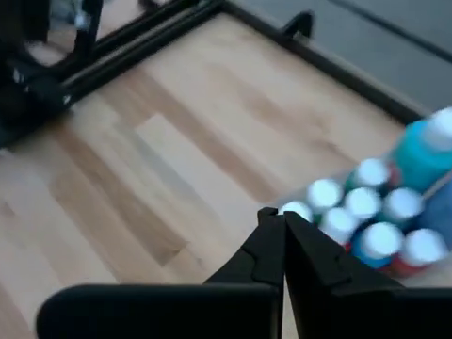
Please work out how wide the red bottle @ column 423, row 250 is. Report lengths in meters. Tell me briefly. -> roughly 0.029 m
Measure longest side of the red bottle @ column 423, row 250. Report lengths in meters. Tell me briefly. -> 0.049 m, roughly.
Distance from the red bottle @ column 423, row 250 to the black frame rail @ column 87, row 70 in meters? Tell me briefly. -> Close to 0.505 m.
